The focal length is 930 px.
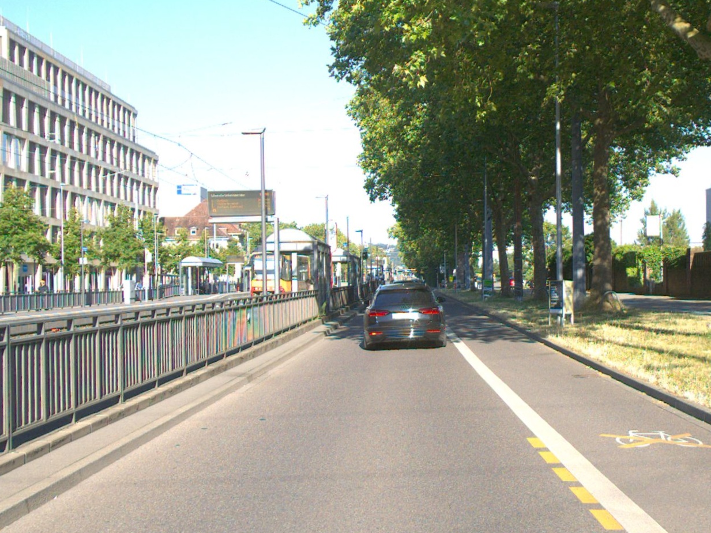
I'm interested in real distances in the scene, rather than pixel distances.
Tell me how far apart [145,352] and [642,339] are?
12274 millimetres

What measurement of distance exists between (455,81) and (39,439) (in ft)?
53.3

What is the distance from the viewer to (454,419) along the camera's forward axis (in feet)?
33.9

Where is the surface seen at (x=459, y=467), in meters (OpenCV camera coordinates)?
(0.87, 1.60, 7.75)

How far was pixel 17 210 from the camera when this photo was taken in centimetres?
7277

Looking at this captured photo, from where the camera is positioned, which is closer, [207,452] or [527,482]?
[527,482]

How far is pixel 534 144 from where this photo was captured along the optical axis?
140 feet

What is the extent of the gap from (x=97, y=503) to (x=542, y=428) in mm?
4790

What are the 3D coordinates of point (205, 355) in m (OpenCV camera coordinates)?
(-2.28, 1.30, 14.39)

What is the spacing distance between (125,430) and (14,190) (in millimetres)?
67969

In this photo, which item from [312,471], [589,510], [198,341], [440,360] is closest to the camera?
[589,510]

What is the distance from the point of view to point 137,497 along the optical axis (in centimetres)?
676

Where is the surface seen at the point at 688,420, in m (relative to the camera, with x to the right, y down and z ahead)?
(3.66, 1.61, 9.98)

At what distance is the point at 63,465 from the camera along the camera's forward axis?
7436 millimetres

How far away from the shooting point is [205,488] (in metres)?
7.04

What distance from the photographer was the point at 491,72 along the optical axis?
23.1 metres

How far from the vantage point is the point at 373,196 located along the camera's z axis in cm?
4467

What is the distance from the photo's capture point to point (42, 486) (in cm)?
664

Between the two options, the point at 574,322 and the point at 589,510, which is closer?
the point at 589,510

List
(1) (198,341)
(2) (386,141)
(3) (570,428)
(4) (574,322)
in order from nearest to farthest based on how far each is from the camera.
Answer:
(3) (570,428) < (1) (198,341) < (4) (574,322) < (2) (386,141)

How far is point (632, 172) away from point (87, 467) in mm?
46887

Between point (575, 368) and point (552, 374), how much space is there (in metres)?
0.99

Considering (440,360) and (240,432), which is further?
(440,360)
